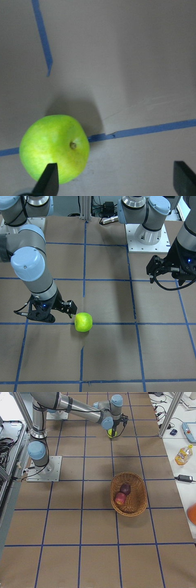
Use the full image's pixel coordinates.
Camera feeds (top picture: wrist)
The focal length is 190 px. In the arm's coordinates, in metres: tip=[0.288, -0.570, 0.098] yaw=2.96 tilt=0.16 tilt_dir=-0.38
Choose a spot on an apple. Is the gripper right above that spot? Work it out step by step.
Apple: at (55, 148)
Going straight down, the gripper lands at: (121, 133)
Gap right in the picture ≈ -0.072 m
Gap up in the picture ≈ -0.003 m
Picture right, in the arm's axes = (cos(yaw), sin(yaw)) = (cos(2.96), sin(2.96)) = (-0.984, 0.181)
Picture up, in the arm's axes = (-sin(yaw), cos(yaw)) = (-0.181, -0.984)
Move = gap right * picture right + gap up * picture up = -0.072 * (-0.984, 0.181) + (-0.003) * (-0.181, -0.984) = (0.071, -0.010) m
Goal = tip + move = (0.288, -0.570) + (0.071, -0.010) = (0.359, -0.580) m
Length of the move = sqrt(0.071^2 + (-0.010)^2) = 0.072 m
Lined up (within 0.02 m)? 0.072 >= 0.02, so no
